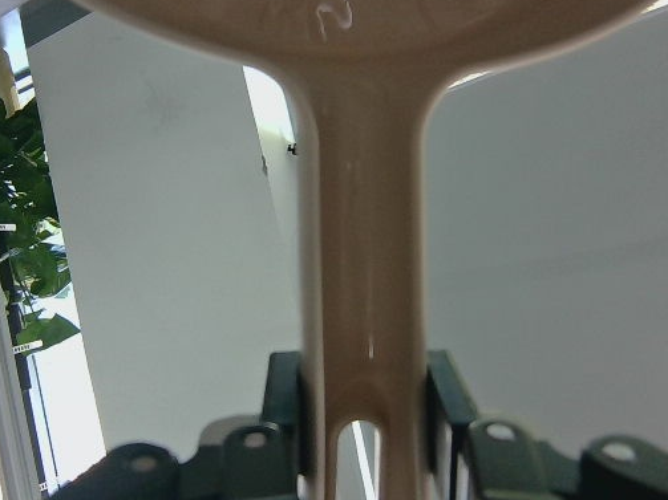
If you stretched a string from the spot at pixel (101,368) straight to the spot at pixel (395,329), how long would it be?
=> 188.8cm.
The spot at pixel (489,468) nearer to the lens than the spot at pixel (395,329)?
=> Yes.
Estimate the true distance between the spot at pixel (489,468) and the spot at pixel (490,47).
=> 11.6cm.
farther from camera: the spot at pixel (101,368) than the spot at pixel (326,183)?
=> Yes.
